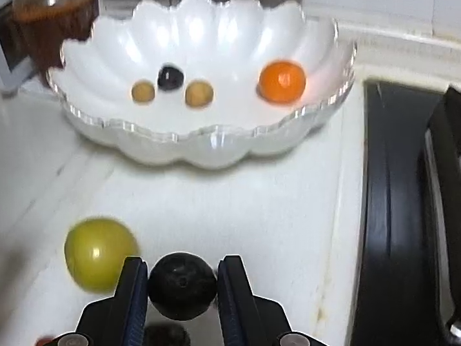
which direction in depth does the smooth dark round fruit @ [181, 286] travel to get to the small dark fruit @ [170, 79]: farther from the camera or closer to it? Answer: farther
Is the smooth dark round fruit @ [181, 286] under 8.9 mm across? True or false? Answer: false
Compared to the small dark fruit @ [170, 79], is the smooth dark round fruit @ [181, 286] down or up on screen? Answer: down
